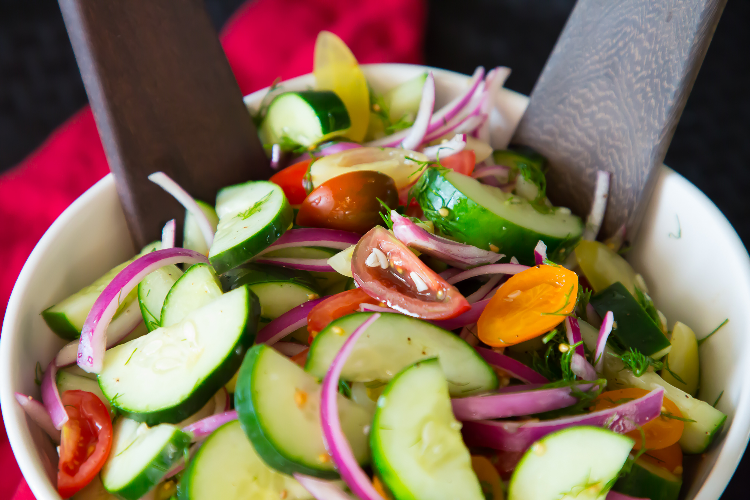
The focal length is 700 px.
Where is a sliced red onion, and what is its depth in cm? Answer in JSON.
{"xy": [543, 428], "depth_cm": 15.1}
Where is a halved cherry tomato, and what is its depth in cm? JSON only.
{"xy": [402, 278], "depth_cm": 16.9}
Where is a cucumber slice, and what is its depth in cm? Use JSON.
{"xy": [399, 351], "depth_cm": 15.3}
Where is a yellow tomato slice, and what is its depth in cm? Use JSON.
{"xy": [342, 80], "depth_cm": 22.3}
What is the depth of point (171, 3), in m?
0.192
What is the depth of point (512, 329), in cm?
16.2
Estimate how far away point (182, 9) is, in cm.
19.5
